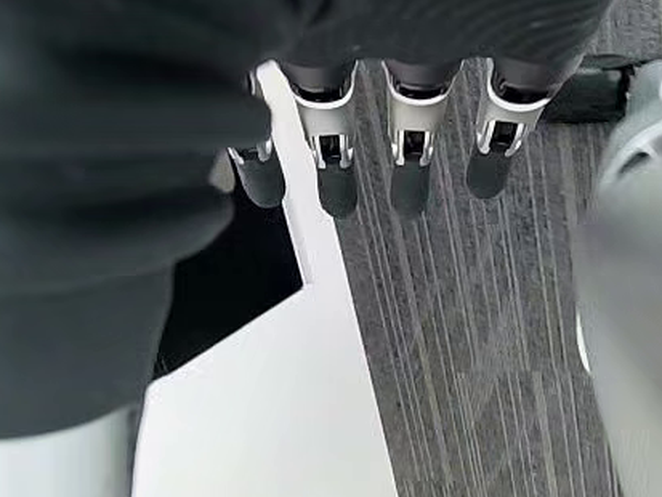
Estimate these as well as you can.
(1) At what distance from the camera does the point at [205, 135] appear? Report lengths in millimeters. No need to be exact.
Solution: The camera is 81 mm from the point at [205, 135].
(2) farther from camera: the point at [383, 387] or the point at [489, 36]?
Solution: The point at [383, 387], it's more distant.
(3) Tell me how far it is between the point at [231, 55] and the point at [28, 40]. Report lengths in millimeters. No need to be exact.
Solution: I get 26 mm.
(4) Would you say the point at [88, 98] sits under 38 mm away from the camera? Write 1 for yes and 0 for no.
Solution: 0
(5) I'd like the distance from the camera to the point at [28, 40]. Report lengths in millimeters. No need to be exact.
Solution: Somewhere near 62 mm.
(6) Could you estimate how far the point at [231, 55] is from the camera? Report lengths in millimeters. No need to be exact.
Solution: Its depth is about 78 mm.
